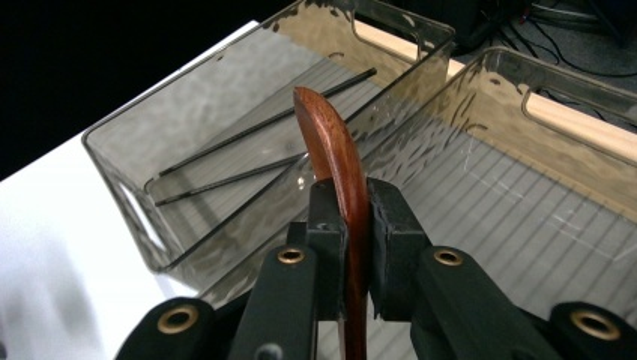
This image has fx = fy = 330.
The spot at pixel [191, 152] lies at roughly 13.0 inches from the camera.
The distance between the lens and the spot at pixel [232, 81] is 12.5 inches.
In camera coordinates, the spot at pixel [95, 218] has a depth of 12.2 inches.
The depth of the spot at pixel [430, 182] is 10.1 inches.
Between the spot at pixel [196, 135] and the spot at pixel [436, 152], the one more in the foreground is the spot at pixel [436, 152].
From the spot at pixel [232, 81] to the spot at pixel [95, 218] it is 7.3 inches.
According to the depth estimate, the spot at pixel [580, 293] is 7.6 inches from the camera.
